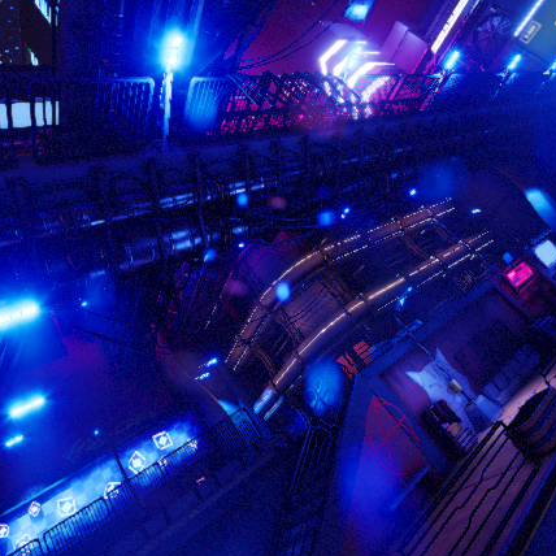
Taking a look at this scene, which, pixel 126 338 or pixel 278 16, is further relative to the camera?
pixel 278 16

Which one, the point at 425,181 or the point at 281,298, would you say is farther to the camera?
the point at 281,298

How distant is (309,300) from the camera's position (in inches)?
1158

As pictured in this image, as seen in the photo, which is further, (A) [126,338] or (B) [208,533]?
(A) [126,338]

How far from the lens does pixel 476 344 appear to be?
22311 millimetres

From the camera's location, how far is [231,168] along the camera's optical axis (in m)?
14.4

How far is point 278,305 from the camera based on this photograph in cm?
2989

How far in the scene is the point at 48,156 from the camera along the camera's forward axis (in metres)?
10.1

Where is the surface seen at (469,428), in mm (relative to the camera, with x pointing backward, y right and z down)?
(-18833, 8108, 6264)

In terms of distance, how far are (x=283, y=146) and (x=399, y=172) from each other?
317 inches

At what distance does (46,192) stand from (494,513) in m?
13.5

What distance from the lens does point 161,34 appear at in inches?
539

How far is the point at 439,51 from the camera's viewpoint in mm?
40454

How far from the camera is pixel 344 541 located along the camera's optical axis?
13973mm

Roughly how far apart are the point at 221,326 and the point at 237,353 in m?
3.99

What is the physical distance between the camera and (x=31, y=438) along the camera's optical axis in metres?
24.1

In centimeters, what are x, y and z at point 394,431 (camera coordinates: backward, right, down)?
(-1704, 446, 586)

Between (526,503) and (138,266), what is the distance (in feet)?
36.9

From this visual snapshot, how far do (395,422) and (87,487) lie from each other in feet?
55.8

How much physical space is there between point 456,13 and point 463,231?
2089cm

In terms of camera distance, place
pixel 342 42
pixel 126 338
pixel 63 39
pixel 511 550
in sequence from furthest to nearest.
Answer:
pixel 342 42
pixel 126 338
pixel 63 39
pixel 511 550

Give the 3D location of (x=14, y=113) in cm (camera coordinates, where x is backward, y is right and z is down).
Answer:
(-3697, -2499, -1565)

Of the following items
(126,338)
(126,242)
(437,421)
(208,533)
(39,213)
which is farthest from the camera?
(126,338)
